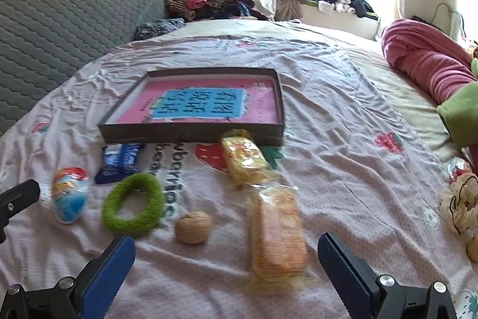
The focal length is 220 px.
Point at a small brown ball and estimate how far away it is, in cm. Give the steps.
Position in the image: (193, 228)
Edges: (175, 227), (211, 227)
Size in pixels = 211 − 175 = 36 px
True size ≈ 3.2 cm
Depth = focal length × true size / size in pixels = 220 × 3.2 / 36 = 19.6 cm
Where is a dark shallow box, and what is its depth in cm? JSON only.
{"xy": [201, 92], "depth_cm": 42.8}
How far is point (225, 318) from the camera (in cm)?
14.2
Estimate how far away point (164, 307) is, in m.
0.146
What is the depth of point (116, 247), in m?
0.092
